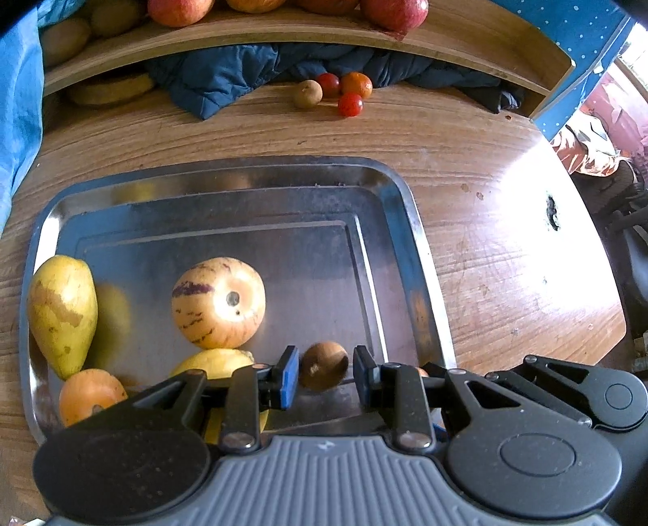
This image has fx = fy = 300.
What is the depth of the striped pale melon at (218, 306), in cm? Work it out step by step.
True span: about 4.6 cm
Opposite edges: (216, 257), (220, 348)
Span in the image = sqrt((220 - 216)^2 + (348 - 257)^2) = 91 px
Depth = focal length * true span / span in the image = 300 * 4.6 / 91 = 15.2 cm
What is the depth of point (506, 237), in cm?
24.6
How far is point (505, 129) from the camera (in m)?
0.312
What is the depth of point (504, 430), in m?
0.055
